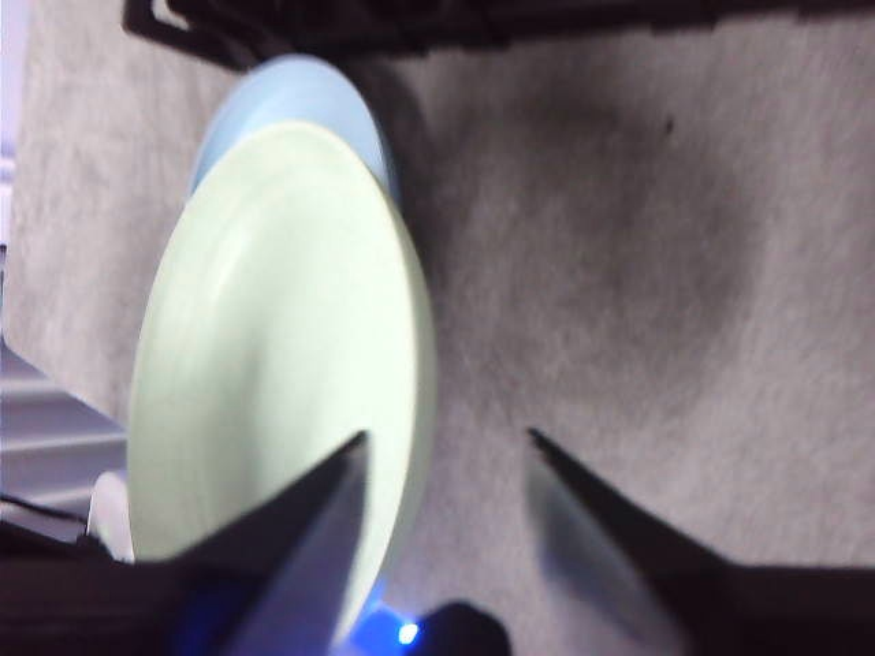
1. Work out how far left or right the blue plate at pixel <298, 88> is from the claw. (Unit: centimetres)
left 8.8 centimetres
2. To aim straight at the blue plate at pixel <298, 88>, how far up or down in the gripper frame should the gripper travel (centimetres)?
up 7.1 centimetres
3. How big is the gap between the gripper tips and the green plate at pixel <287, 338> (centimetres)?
about 15.8 centimetres
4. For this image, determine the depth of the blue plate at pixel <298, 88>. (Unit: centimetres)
about 36.8 centimetres
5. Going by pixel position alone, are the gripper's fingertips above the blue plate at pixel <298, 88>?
no
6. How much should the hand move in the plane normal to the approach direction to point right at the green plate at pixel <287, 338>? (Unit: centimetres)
left 7.1 centimetres; down 3.1 centimetres
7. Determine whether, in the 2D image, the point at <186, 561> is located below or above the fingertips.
below
